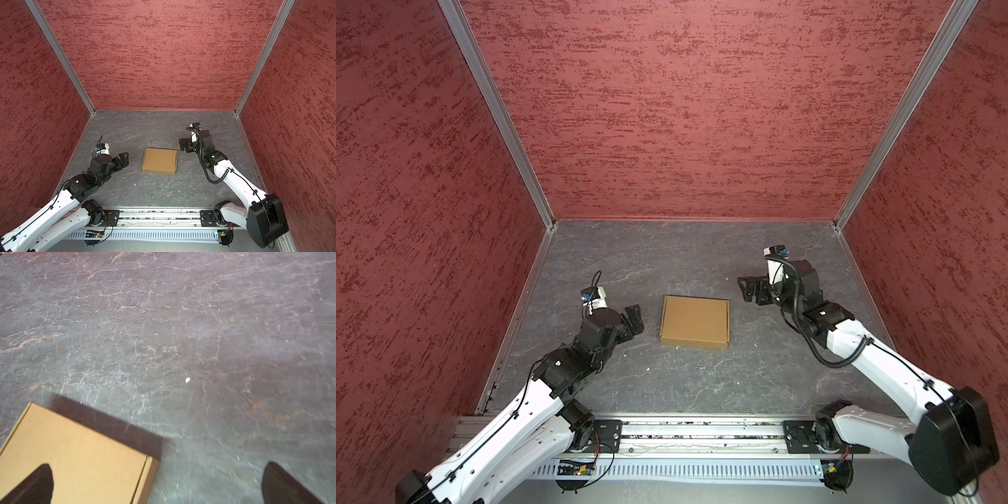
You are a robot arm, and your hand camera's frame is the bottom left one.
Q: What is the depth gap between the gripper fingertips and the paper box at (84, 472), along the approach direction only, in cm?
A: 10.3 cm.
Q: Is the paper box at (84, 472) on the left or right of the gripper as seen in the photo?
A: Left.
